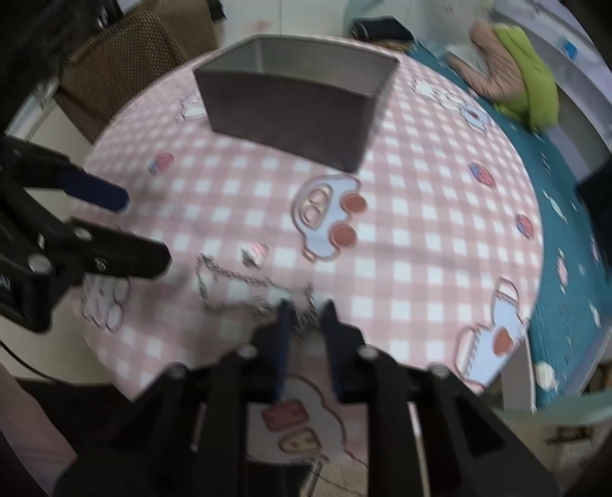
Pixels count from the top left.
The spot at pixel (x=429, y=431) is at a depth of 4.8 cm.
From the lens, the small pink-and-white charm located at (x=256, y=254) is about 14.0 cm away.
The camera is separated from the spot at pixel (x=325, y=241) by 14.5 cm.
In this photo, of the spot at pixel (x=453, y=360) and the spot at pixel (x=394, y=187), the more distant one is the spot at pixel (x=394, y=187).
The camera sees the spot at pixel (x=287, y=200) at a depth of 15.7 cm.
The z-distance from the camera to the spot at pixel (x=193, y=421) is 5.5 cm.
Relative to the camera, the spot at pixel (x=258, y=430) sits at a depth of 9.7 cm.
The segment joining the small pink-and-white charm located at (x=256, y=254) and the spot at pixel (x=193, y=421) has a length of 10.0 cm.
